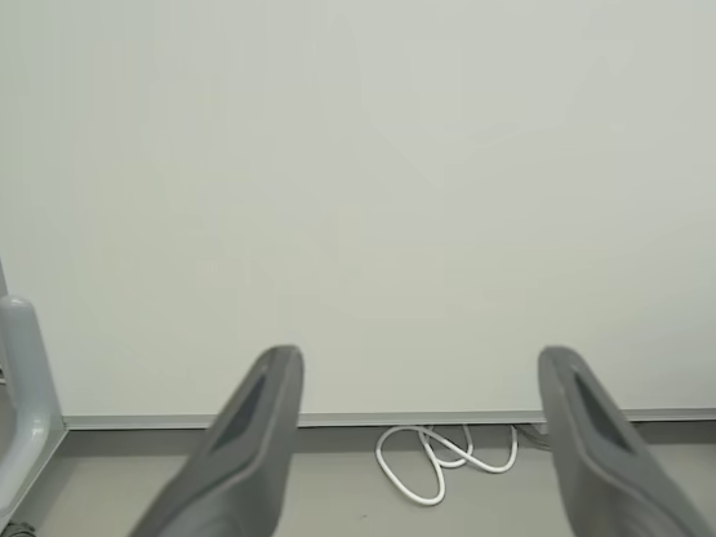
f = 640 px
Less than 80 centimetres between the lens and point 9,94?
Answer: yes
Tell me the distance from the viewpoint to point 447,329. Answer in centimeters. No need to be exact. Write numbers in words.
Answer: seventy-six centimetres
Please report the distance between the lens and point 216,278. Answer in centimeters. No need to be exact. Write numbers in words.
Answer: seventy-four centimetres
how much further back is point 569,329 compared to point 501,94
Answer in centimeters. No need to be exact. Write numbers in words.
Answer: eleven centimetres
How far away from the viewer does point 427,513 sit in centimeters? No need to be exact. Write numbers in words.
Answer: seventy-five centimetres
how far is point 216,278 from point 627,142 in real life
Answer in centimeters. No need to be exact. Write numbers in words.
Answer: forty-eight centimetres
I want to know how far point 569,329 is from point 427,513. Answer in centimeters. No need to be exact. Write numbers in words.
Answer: twenty-nine centimetres
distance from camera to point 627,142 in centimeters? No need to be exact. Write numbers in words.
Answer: sixty-seven centimetres
